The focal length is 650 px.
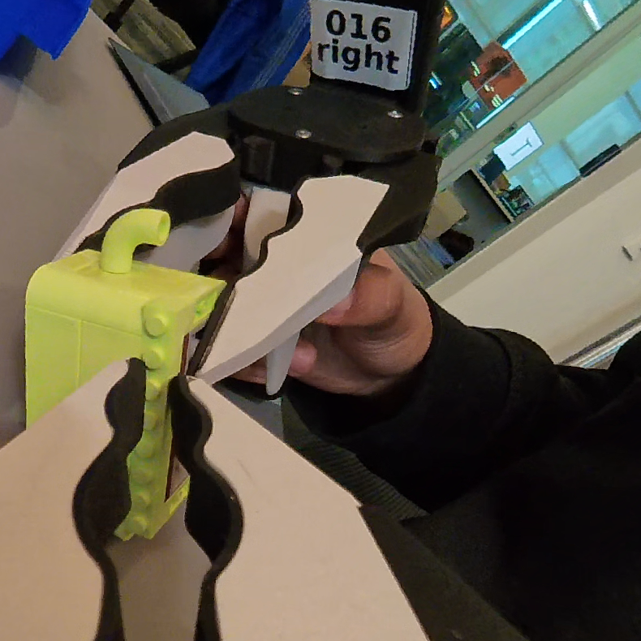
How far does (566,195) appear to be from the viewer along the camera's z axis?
3.12 m

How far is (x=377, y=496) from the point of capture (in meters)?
0.40

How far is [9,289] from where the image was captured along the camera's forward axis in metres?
0.22

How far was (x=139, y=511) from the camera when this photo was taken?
15.6 centimetres

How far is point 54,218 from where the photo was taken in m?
0.27

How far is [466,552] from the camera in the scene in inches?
10.64

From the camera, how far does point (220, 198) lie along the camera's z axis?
22.9cm

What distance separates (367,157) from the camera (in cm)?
23.8

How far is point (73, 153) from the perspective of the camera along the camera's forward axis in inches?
12.76
